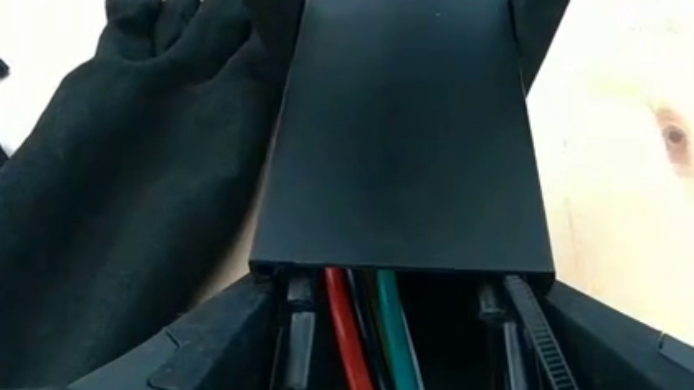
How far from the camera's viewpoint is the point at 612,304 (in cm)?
13.8

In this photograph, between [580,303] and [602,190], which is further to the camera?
[602,190]

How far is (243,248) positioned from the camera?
0.514ft

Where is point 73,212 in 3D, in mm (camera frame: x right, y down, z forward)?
(-77, 5, 151)

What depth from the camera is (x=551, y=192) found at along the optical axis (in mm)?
163

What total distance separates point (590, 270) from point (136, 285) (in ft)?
0.396

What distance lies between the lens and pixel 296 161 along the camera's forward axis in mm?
107

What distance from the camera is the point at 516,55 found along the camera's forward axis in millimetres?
122

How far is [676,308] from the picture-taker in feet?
0.444

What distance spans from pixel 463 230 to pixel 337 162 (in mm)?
28

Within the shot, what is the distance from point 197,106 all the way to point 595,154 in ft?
0.431

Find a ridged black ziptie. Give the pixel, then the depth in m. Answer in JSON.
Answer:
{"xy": [559, 372], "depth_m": 0.082}

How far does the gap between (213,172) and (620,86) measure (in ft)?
0.476

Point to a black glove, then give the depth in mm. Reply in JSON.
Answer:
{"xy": [68, 230], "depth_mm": 149}

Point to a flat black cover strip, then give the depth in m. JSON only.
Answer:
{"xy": [408, 96], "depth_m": 0.116}

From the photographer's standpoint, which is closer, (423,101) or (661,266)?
(423,101)

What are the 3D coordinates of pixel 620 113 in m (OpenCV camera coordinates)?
(0.094, -0.028, 0.182)

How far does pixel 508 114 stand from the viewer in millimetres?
112

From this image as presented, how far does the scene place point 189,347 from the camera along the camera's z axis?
6.9cm

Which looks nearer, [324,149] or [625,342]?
[625,342]
